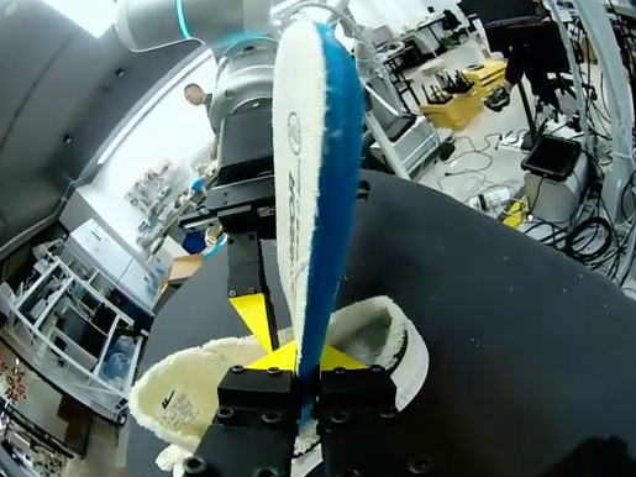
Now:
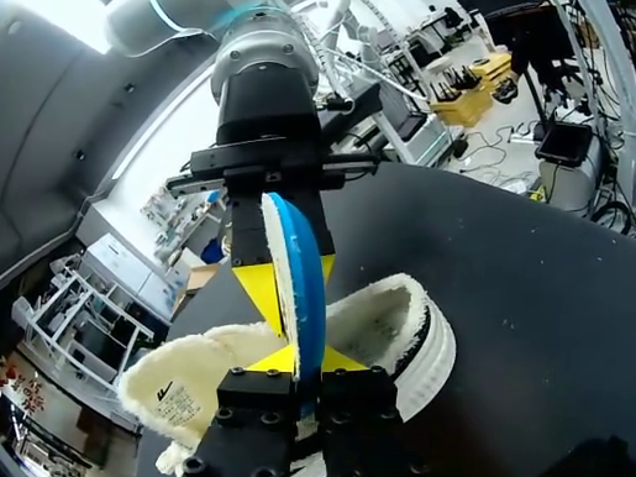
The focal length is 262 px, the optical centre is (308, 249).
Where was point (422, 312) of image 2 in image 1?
[401, 336]
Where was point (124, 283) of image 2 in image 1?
[105, 269]
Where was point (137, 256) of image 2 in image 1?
[119, 242]
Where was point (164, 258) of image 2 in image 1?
[146, 245]
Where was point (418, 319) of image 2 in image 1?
[396, 342]
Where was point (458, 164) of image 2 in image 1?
[444, 167]
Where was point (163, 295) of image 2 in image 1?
[144, 283]
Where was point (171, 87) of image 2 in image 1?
[161, 72]
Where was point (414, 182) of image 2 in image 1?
[399, 200]
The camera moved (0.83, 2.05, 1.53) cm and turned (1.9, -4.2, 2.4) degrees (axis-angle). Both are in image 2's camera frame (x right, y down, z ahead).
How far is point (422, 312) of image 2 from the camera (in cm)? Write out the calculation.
In image 1: (401, 336)
Lens distortion: too large to triangulate
Depth ≈ 12.2 cm
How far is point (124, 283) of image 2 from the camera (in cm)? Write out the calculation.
In image 1: (105, 269)
Lens distortion: too large to triangulate
Depth ≈ 319.5 cm
